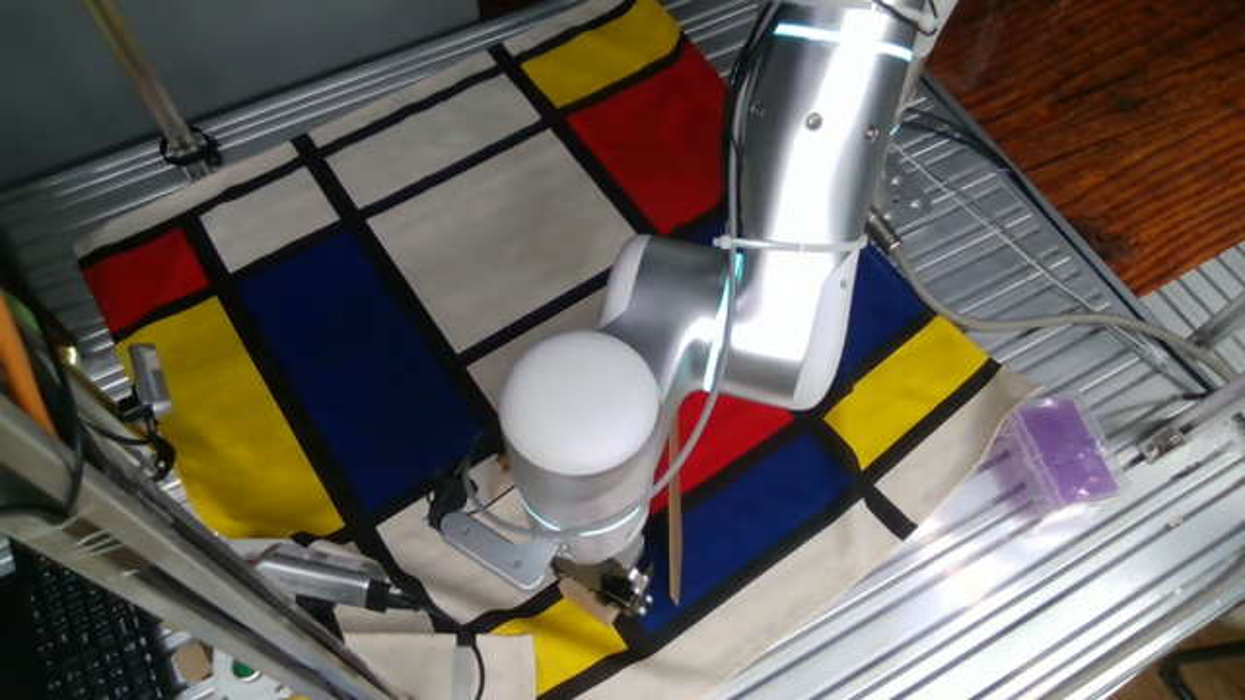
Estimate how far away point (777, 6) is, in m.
0.55
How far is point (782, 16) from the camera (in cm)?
54.2
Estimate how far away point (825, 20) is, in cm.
52.7
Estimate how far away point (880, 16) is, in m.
0.53
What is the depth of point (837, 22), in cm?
52.6
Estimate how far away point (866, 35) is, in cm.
52.9
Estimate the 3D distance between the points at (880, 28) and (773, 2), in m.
0.07
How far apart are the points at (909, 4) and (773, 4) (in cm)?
8.0
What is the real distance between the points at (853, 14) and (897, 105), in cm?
55.1
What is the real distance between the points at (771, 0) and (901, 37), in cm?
8.2
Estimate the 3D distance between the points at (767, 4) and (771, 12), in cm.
0.9
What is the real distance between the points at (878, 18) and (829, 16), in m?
0.03
